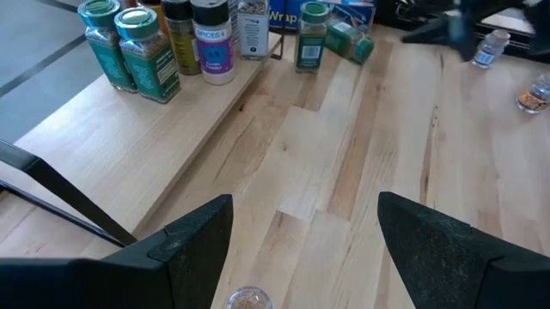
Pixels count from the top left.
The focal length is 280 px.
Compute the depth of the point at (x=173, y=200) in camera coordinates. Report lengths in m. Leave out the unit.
0.341
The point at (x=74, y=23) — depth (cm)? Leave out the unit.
205.2
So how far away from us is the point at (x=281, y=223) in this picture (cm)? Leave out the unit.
33.0
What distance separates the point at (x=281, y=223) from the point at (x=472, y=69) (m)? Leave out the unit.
0.493
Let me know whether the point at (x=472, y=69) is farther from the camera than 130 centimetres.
nope
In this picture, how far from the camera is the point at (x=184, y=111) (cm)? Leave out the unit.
36.9
